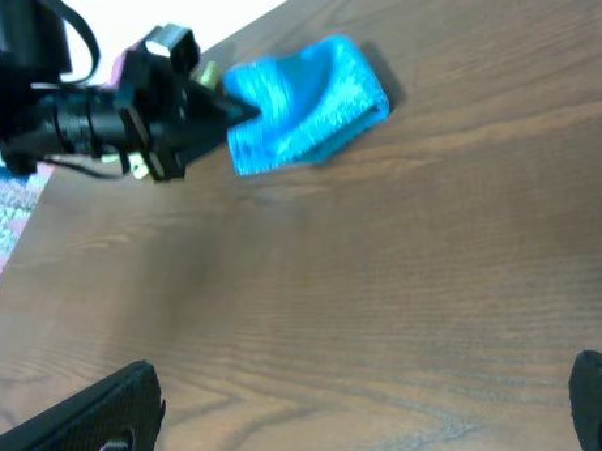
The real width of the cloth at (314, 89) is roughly 13.3 centimetres.
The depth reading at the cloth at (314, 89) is 37.5 centimetres.
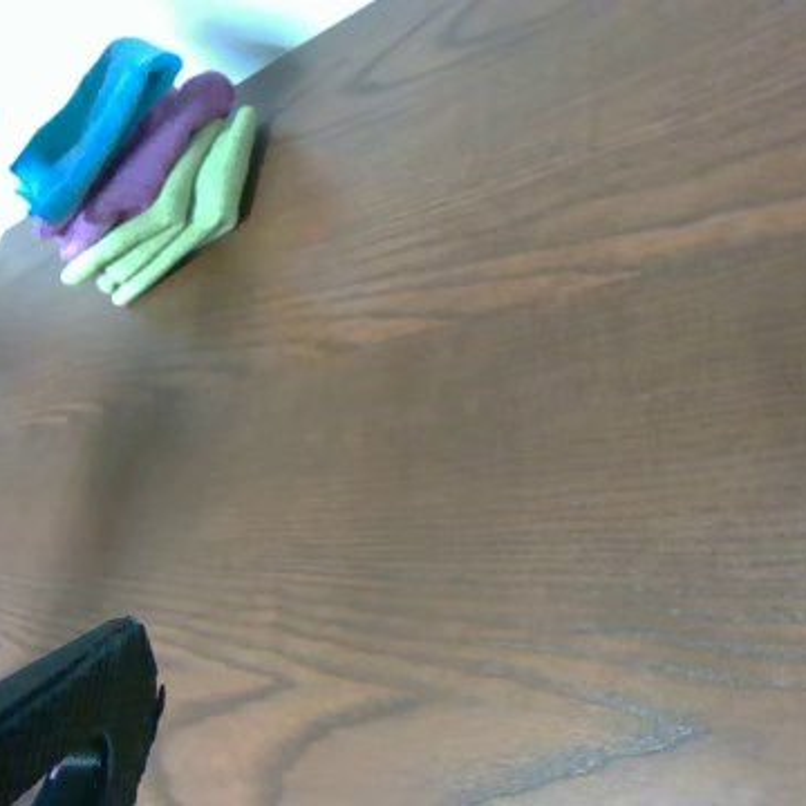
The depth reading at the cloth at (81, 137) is 54.3 centimetres.
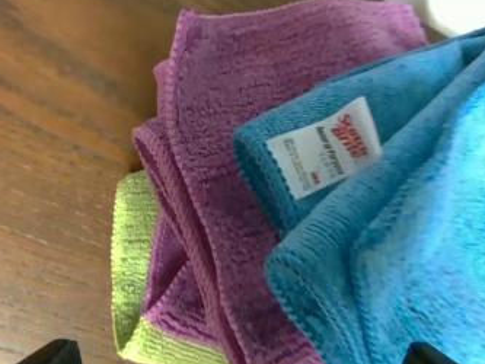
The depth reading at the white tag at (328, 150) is 15.9 centimetres.
